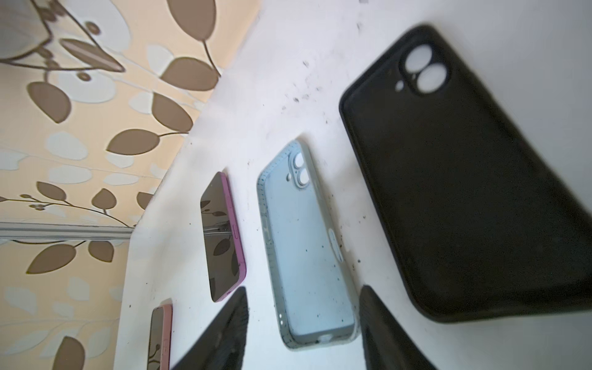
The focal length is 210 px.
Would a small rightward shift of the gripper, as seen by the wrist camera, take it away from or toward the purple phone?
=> Away from
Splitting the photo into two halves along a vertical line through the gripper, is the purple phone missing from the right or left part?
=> Right
